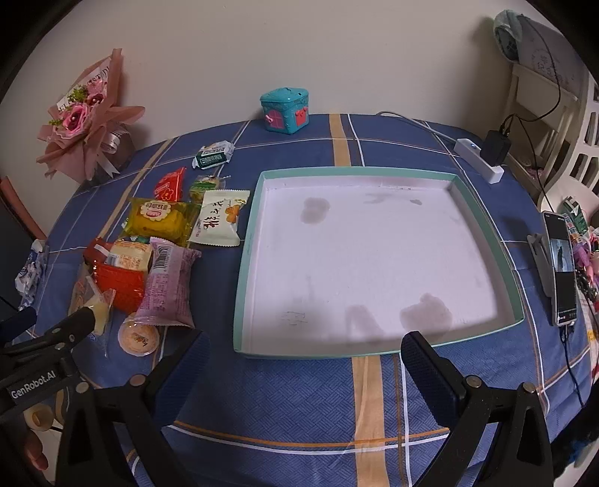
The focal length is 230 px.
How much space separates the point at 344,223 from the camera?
0.873ft

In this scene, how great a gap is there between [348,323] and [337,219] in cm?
12.5

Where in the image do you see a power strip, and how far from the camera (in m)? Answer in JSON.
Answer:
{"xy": [479, 159], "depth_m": 0.313}

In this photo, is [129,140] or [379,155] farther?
[129,140]

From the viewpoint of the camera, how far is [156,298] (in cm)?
18.4

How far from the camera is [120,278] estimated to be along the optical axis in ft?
0.70

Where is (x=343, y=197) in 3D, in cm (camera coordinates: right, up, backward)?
(5.2, 8.7, -29.0)

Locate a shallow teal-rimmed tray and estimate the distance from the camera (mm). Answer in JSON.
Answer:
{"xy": [486, 221], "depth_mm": 223}

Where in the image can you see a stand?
(539, 263)

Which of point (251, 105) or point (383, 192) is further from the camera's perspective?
point (251, 105)

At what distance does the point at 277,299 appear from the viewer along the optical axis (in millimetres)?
221

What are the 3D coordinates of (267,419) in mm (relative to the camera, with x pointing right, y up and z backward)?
(-30, -130, -161)

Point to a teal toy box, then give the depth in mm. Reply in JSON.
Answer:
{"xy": [285, 111], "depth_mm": 364}

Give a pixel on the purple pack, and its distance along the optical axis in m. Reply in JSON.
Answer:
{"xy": [167, 284], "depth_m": 0.194}

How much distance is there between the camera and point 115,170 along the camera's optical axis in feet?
1.32

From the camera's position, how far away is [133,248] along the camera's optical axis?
0.23 metres

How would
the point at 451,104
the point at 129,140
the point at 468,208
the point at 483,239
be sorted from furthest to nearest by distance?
the point at 129,140 → the point at 451,104 → the point at 468,208 → the point at 483,239

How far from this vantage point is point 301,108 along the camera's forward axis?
378 millimetres

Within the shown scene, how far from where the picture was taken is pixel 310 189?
0.988ft

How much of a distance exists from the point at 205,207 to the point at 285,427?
0.878 ft

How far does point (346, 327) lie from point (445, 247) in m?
0.16

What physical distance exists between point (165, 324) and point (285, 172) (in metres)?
0.23
